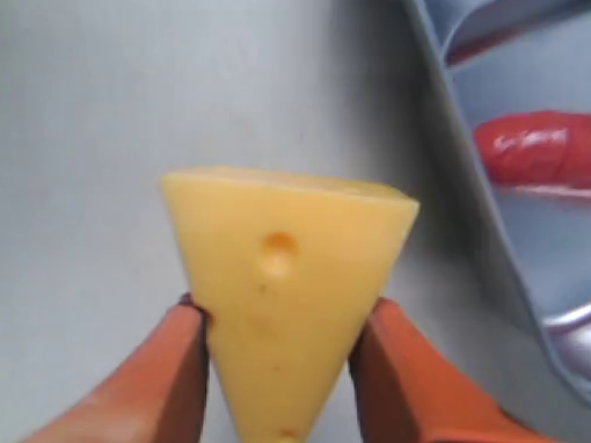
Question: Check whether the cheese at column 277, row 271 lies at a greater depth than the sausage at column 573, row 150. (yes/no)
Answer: no

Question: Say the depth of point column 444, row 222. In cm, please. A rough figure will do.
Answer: 21 centimetres

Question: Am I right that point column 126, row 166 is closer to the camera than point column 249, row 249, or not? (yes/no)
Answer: no

